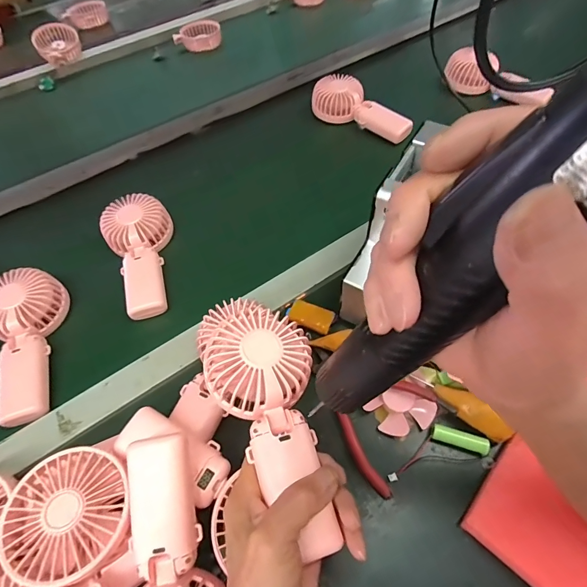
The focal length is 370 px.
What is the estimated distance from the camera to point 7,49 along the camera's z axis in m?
0.851

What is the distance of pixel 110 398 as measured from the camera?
39.0 centimetres

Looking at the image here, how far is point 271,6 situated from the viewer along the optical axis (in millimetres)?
886

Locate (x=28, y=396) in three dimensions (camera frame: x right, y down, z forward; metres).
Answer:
(-0.274, 0.107, 0.382)

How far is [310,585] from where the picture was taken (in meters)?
0.239

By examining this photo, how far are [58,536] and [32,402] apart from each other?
169mm

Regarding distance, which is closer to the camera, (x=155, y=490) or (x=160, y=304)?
(x=155, y=490)

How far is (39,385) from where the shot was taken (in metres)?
0.392

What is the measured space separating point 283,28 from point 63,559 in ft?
3.563

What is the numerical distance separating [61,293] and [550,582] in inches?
21.88

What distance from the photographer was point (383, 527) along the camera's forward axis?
1.099 ft

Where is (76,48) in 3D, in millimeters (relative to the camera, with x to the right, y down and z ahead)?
(-460, -520, 783)

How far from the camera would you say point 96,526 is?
0.880 ft

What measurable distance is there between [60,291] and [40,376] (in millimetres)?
107

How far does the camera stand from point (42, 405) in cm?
38.5

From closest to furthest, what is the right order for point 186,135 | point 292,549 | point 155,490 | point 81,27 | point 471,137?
point 471,137, point 292,549, point 155,490, point 186,135, point 81,27

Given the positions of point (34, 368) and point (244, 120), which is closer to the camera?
point (34, 368)

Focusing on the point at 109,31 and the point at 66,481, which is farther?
the point at 109,31

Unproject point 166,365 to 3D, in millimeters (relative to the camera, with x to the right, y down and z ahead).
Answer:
(-141, 80, 410)

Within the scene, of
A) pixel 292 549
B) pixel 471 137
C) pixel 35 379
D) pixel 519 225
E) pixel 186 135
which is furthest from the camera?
pixel 186 135

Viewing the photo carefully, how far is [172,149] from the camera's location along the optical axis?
61.8cm

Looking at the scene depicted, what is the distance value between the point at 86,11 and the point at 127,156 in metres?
0.536

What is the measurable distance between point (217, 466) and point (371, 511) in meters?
0.152
